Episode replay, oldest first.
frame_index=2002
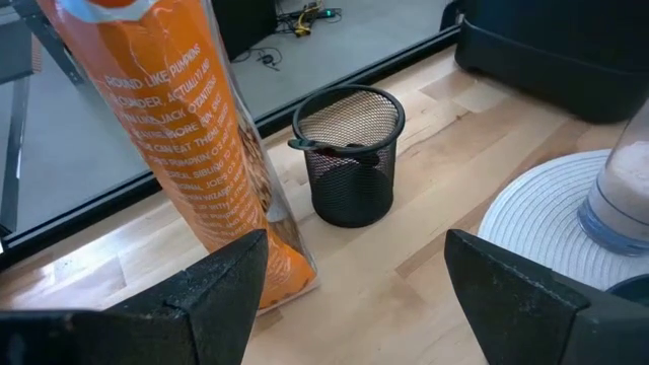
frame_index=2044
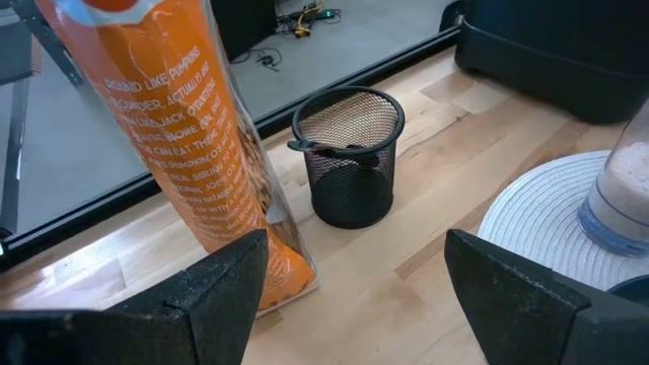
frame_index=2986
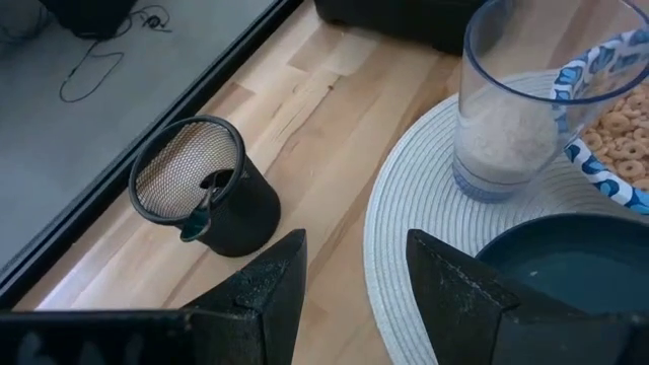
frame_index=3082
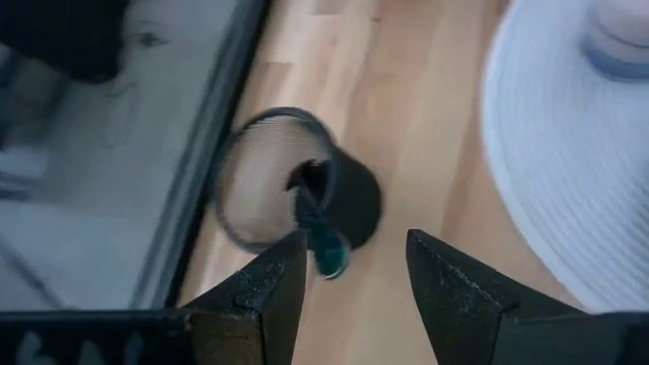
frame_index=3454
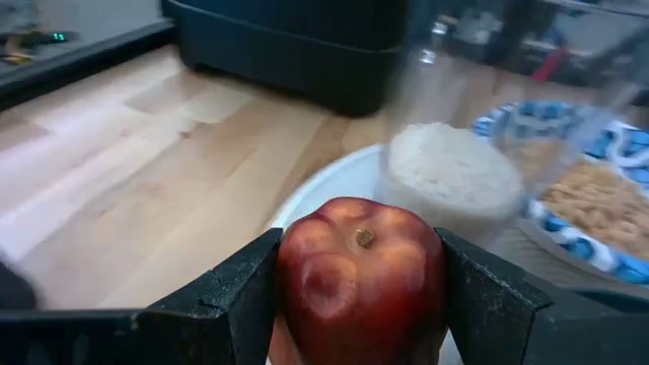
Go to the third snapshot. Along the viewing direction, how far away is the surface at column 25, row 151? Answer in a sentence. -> The surface at column 25, row 151 lies at roughly 169.4 cm from the camera.
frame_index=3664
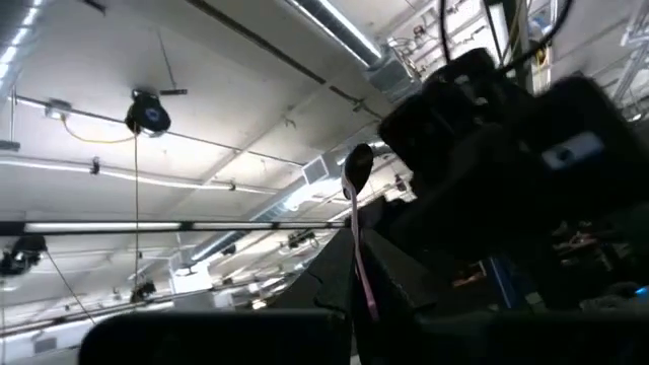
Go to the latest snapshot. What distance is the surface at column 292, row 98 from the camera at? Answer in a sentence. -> The surface at column 292, row 98 appears at a camera distance of 283.9 cm.
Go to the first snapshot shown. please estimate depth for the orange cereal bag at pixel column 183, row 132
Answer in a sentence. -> Measured from the camera, the orange cereal bag at pixel column 183, row 132 is 10.3 cm away.
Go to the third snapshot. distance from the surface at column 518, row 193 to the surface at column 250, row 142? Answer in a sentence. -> The real-world distance between the surface at column 518, row 193 and the surface at column 250, row 142 is approximately 26.6 cm.
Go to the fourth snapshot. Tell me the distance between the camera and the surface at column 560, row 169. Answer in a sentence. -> From the lens, the surface at column 560, row 169 is about 21.4 cm away.
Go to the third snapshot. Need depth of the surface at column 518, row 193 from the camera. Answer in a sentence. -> The surface at column 518, row 193 appears at a camera distance of 27.5 cm.
